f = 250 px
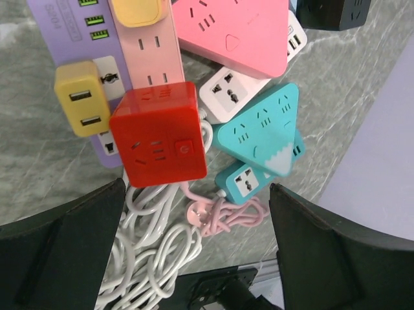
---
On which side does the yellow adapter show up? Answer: left
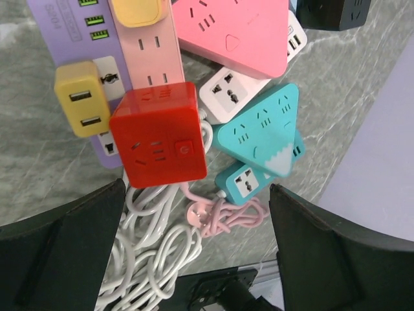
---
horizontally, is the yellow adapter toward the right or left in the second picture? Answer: left
